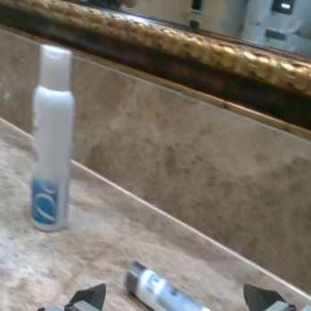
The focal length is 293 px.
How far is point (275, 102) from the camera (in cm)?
31.0
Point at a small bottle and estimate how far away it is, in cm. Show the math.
Location: (51, 139)
Opposite edges: (34, 137), (72, 139)
Size in pixels = sqrt((72 - 34)**2 + (139 - 137)**2) = 38 px
True size ~ 3.6 cm
Distance from the camera = focal length * true size / size in pixels = 293 * 3.6 / 38 = 27.8 cm
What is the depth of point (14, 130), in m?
0.525
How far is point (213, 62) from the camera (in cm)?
32.7
